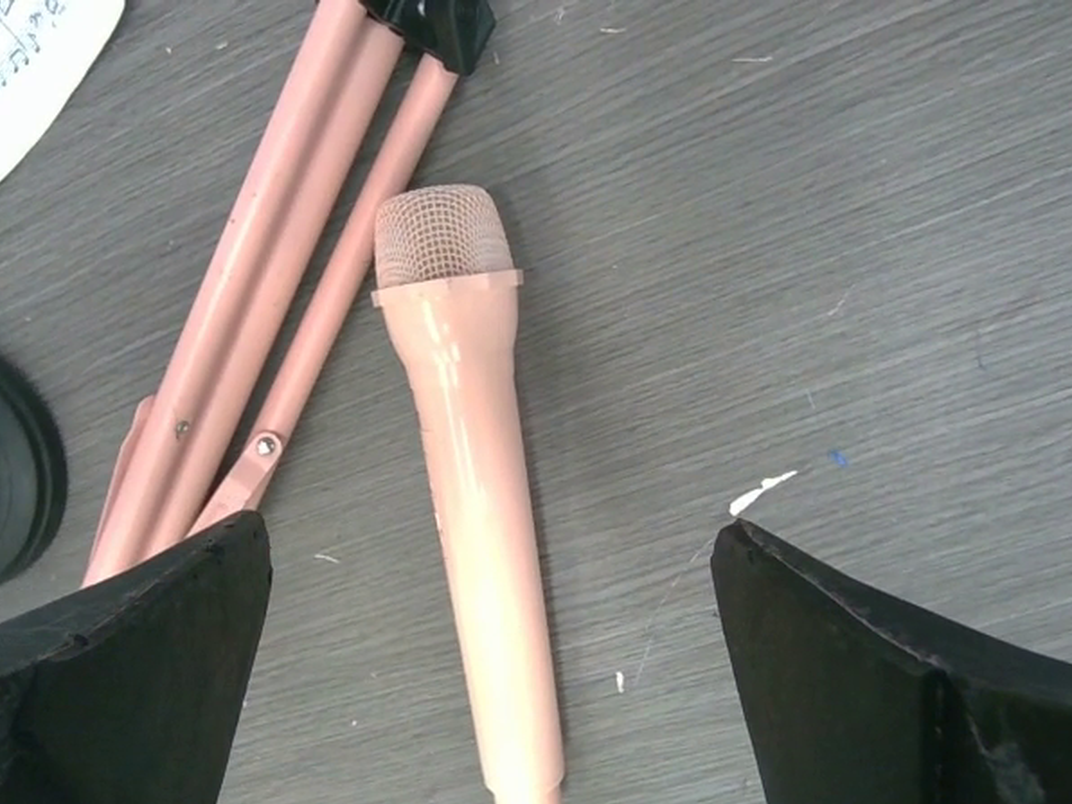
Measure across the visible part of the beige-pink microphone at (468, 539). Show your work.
Actual size: about 21.3 cm
Edges: (438, 187), (491, 792)
Apparent size = sqrt((491 - 438)^2 + (792 - 187)^2) = 607 px
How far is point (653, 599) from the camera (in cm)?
28.8
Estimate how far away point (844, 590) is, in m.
0.104
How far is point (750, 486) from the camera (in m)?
0.276
